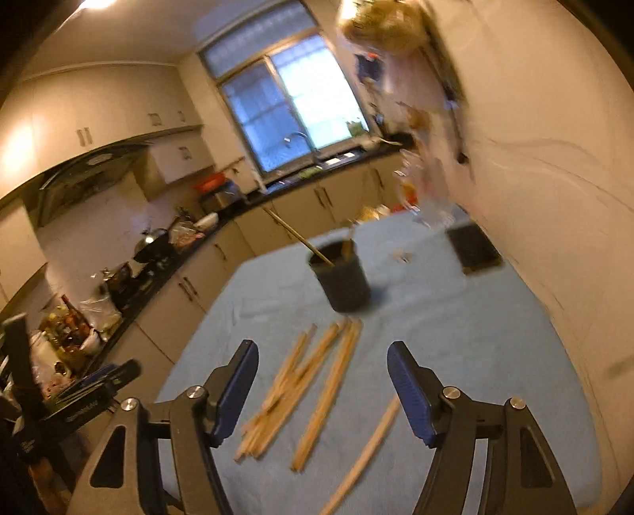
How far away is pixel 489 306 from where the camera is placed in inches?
11.15

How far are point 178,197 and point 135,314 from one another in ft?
4.660

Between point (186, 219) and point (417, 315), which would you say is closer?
point (417, 315)

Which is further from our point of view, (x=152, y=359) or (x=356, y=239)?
(x=152, y=359)

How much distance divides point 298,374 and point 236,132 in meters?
2.292

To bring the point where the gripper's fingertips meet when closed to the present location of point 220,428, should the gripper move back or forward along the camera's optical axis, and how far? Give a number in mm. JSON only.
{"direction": "back", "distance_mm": 66}

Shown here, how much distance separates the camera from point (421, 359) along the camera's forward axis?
27.3cm

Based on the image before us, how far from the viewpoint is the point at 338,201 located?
1580mm

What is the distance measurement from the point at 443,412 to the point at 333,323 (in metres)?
0.327

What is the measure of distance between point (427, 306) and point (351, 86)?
6.760 feet

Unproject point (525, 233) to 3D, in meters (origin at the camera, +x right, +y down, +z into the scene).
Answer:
(0.455, -0.104, 0.395)

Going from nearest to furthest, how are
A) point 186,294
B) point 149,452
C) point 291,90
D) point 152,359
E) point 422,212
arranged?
1. point 149,452
2. point 422,212
3. point 152,359
4. point 186,294
5. point 291,90

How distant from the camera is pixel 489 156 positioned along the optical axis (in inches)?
17.55

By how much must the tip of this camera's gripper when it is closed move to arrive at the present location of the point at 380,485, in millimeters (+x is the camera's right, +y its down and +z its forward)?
(56, 160, 37)

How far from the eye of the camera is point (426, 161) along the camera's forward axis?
476mm

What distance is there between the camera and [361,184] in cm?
148.8

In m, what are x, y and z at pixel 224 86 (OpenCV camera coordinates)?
(-0.945, -1.886, 1.676)

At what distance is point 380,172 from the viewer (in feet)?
4.645

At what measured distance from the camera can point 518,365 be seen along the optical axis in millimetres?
196

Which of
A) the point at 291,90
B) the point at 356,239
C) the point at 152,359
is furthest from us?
the point at 291,90

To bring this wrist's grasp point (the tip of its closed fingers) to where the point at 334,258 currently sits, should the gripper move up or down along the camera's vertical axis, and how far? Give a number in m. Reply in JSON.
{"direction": "up", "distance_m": 0.073}

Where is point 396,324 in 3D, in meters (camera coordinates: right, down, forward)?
(0.108, 0.064, 0.339)

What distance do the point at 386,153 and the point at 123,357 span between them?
70.43 inches

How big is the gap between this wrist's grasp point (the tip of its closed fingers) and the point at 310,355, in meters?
0.241

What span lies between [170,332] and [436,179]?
1.281 m

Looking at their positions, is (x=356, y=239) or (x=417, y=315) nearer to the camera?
(x=417, y=315)

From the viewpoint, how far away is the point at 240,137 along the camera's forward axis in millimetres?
1912
